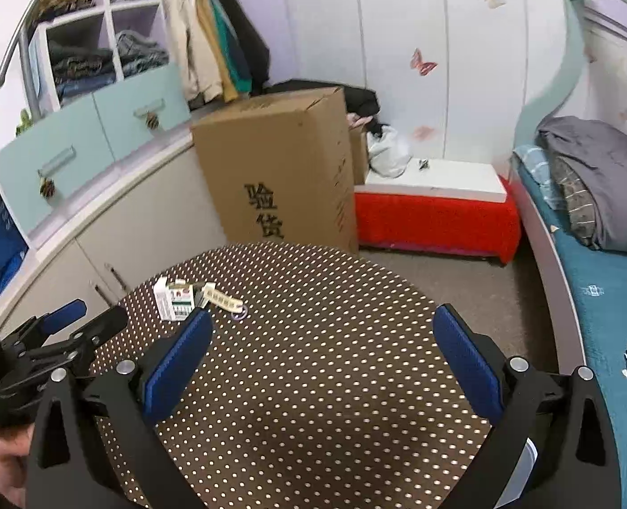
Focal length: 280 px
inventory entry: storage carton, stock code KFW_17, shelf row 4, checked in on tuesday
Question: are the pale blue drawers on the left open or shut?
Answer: shut

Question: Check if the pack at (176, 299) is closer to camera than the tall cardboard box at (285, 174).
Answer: Yes

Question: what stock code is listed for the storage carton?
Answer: the stock code is KFW_17.

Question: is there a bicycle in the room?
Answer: no, there isn't

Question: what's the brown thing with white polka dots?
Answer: it's a round table with a dotted covering.

